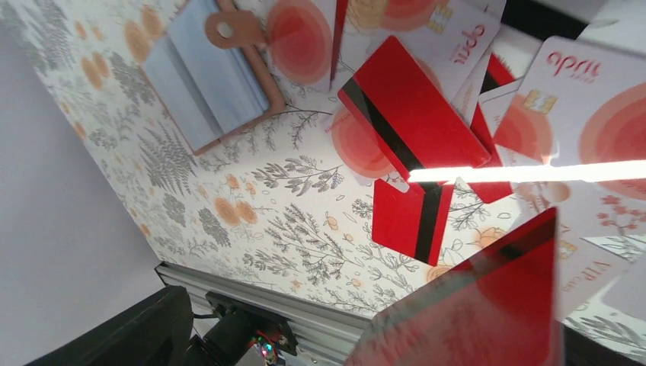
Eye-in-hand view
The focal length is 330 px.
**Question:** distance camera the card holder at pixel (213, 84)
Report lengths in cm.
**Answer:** 26.5 centimetres

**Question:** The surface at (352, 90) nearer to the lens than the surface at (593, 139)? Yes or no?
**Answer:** no

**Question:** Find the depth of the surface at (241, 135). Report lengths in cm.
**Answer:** 29.6 centimetres

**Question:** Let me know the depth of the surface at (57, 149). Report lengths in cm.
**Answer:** 57.8 centimetres

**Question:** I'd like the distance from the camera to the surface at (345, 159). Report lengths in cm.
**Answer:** 23.9 centimetres

